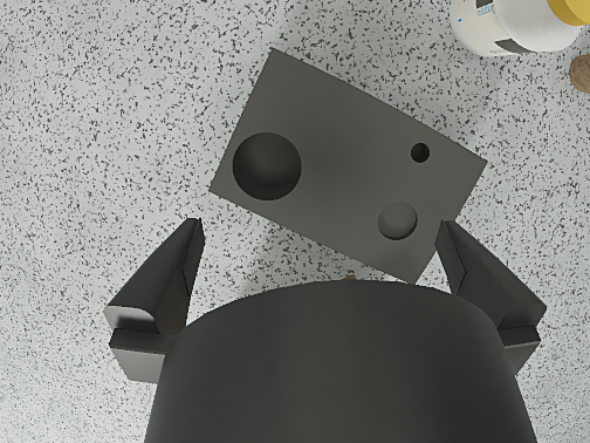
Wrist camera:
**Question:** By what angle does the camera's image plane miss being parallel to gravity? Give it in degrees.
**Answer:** ~70°

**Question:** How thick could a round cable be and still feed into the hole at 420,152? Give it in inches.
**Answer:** ~0.4 in

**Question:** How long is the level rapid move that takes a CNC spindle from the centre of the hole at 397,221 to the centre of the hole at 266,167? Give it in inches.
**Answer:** ~3.1 in

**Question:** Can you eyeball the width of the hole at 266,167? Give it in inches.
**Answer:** ~1.5 in

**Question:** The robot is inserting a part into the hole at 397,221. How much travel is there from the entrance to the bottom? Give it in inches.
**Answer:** ~0.2 in

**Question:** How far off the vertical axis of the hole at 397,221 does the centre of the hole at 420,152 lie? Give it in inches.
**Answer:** ~1.6 in

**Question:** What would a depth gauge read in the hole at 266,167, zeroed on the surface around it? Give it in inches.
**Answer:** ~1.0 in

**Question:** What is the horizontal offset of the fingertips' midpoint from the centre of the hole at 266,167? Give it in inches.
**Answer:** ~1.1 in

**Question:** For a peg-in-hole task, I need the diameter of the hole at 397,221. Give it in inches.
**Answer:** ~0.9 in

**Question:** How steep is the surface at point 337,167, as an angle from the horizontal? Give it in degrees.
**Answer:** ~0°

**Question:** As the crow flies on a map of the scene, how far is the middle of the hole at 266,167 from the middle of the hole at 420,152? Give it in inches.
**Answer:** ~3.2 in

